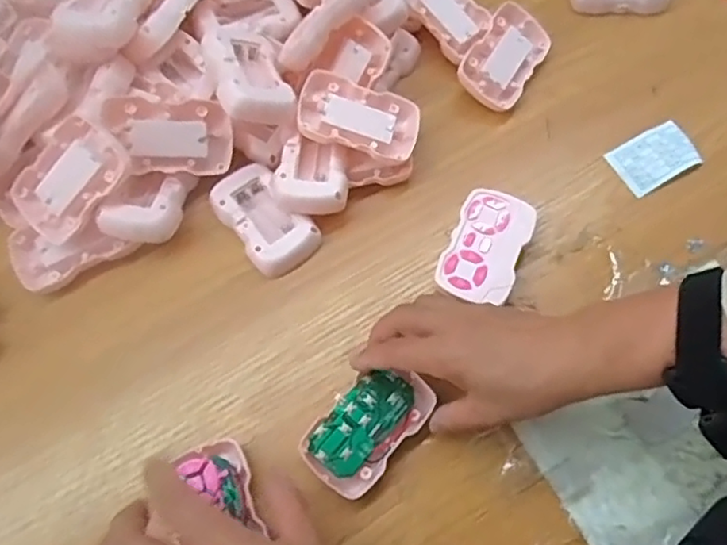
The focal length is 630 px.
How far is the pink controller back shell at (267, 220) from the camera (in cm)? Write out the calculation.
Edge pixels: (230, 174), (299, 265)
Real span ≈ 8.9 cm
Span in the image = √((299 − 230)² + (265 − 174)²) = 114 px
Distance = focal length × real span ÷ span in the image = 630 × 8.9 ÷ 114 = 49.2 cm
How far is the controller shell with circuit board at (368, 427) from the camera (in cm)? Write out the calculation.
Edge pixels: (418, 374), (321, 480)
Real span ≈ 9.8 cm
Span in the image = √((418 − 321)² + (480 − 374)²) = 144 px
Distance = focal length × real span ÷ span in the image = 630 × 9.8 ÷ 144 = 42.9 cm
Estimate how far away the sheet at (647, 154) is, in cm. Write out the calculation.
Edge pixels: (620, 178), (689, 138)
Real span ≈ 6.7 cm
Span in the image = √((689 − 620)² + (178 − 138)²) = 80 px
Distance = focal length × real span ÷ span in the image = 630 × 6.7 ÷ 80 = 52.8 cm
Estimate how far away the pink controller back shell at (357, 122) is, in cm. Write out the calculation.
Edge pixels: (298, 98), (417, 138)
Real span ≈ 9.7 cm
Span in the image = √((417 − 298)² + (138 − 98)²) = 126 px
Distance = focal length × real span ÷ span in the image = 630 × 9.7 ÷ 126 = 48.5 cm
